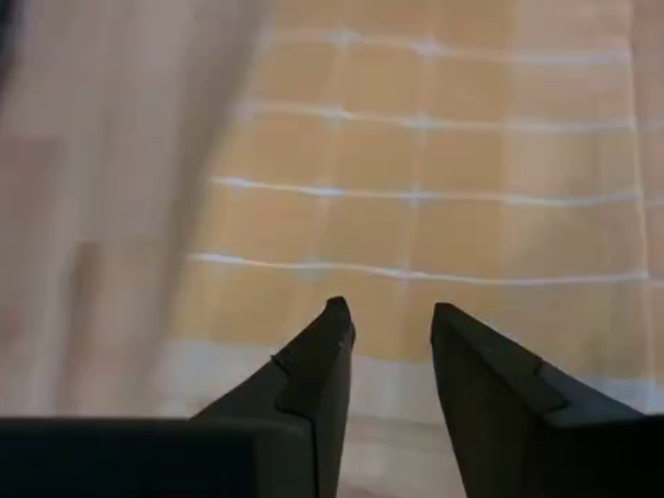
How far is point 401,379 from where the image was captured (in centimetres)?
17.6

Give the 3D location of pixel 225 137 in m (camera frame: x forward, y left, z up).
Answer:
(0.229, 0.052, 0.055)

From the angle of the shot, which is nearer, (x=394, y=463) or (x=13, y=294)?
(x=394, y=463)

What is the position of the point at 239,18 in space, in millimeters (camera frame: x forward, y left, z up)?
(255, 51, 128)

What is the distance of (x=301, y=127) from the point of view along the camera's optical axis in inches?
8.79

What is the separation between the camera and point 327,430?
2.73 inches

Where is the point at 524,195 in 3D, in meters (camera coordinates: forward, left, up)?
(0.191, -0.084, 0.023)

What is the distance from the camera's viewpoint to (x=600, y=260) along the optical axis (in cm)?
17.5

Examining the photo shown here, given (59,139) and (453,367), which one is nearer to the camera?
(453,367)

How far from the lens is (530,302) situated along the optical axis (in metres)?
0.175

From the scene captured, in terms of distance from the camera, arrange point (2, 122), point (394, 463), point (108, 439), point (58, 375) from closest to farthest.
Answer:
point (108, 439), point (394, 463), point (58, 375), point (2, 122)

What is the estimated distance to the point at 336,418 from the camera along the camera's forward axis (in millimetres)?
77

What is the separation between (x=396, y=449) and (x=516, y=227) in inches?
4.01

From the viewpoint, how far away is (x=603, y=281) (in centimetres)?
17.2

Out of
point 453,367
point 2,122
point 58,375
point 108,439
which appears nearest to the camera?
point 108,439

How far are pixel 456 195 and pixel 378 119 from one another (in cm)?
5.4

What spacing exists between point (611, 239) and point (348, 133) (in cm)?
12.4

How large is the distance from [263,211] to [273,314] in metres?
0.048

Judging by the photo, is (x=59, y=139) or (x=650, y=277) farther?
(x=59, y=139)

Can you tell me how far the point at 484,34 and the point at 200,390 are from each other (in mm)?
213

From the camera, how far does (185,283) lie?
0.681 feet

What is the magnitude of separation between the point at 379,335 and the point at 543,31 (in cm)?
16.9

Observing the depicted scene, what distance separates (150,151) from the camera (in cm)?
23.5
